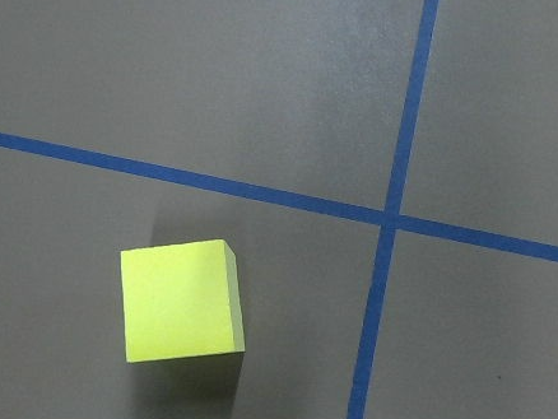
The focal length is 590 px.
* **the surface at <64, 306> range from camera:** 38.6 centimeters
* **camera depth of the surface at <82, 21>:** 43.5 centimeters
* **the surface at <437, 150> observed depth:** 40.0 centimeters
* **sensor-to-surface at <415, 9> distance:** 42.5 centimeters
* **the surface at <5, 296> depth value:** 39.0 centimeters
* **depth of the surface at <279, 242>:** 39.0 centimeters
